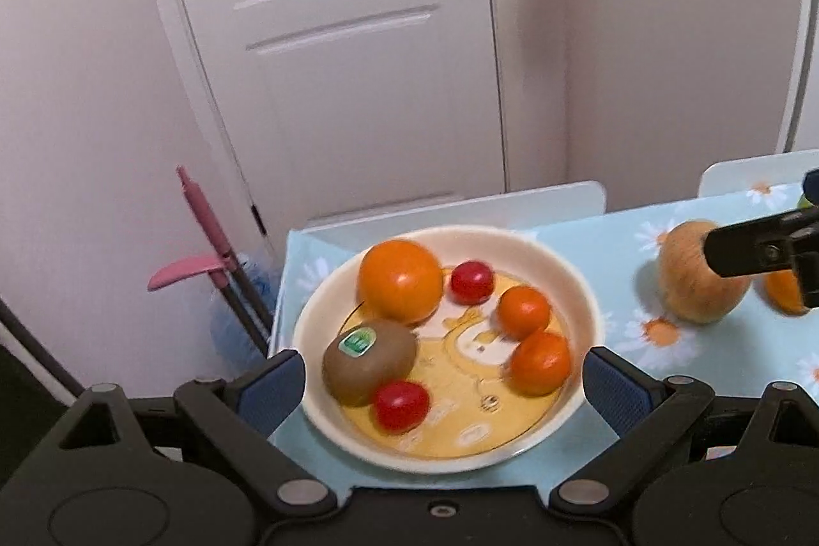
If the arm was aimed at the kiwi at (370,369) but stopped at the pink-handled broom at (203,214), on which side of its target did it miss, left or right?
left

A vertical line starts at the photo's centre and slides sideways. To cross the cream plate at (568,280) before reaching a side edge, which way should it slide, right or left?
right

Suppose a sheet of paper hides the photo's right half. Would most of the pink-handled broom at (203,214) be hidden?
no

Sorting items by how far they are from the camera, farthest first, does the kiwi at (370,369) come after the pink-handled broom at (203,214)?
yes

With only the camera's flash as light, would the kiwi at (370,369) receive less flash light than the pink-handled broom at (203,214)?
no

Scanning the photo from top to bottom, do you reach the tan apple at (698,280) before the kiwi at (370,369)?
yes

